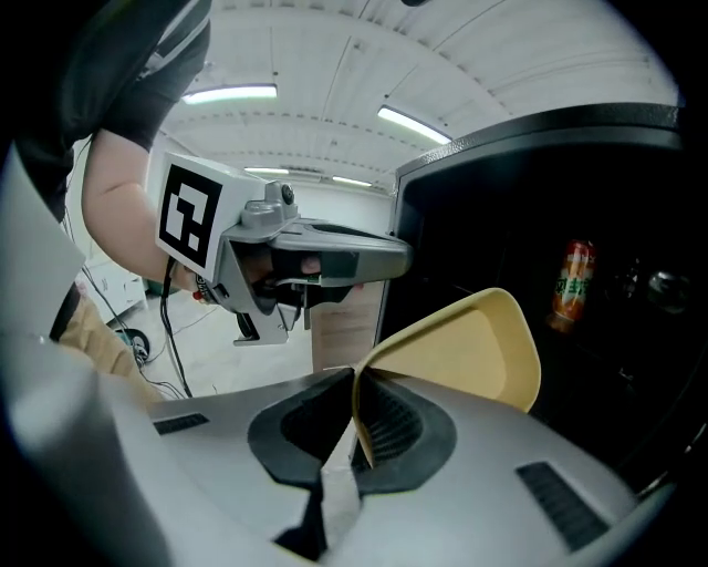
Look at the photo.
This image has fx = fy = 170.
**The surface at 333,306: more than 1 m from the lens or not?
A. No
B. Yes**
A

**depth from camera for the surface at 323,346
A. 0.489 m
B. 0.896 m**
B

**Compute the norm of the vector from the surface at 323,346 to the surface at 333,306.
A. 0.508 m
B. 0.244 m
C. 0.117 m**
B

